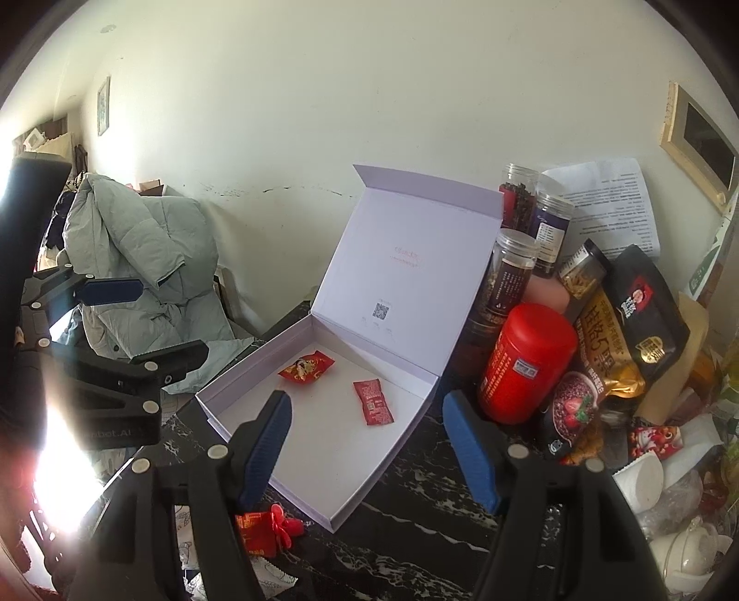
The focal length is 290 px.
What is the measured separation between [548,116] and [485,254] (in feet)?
0.898

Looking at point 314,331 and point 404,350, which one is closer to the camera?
point 404,350

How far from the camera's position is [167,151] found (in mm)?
726

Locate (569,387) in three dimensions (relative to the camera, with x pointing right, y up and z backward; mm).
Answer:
(271, -90, -303)

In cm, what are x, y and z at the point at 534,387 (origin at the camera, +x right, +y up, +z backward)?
(20.7, -8.3, -30.0)

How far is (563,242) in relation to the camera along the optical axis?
0.324 metres

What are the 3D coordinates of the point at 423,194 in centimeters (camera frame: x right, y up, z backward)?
(8.3, 18.2, -38.0)

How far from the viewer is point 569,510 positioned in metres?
0.054

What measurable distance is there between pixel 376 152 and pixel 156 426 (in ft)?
1.750

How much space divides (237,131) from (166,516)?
2.659 ft

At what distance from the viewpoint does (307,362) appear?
1.304 feet

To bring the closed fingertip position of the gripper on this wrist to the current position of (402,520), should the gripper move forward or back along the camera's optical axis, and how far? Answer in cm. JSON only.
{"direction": "forward", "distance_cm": 12.6}

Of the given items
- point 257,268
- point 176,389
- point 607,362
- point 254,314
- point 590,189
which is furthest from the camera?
point 254,314

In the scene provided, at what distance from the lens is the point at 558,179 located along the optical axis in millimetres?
329

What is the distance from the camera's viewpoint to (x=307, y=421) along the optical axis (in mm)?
353

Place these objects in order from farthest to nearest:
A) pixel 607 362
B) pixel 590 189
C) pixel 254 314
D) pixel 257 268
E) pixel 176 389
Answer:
pixel 254 314 > pixel 257 268 > pixel 176 389 > pixel 590 189 > pixel 607 362

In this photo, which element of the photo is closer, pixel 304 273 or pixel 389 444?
pixel 389 444

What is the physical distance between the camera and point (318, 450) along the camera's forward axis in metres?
0.320

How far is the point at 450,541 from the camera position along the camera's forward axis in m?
0.231

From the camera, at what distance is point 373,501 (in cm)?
27.3

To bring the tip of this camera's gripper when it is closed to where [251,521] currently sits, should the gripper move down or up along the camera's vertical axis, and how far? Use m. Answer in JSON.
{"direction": "down", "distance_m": 0.162}

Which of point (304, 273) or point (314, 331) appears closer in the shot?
point (314, 331)

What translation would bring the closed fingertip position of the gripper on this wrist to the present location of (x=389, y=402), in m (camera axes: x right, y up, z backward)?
(0.030, -0.079, -0.256)

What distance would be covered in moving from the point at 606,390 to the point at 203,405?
0.476 meters

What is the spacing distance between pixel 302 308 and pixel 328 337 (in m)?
0.138

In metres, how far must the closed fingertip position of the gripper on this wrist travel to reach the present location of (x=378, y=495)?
0.223

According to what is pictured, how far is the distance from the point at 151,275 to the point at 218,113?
0.489m
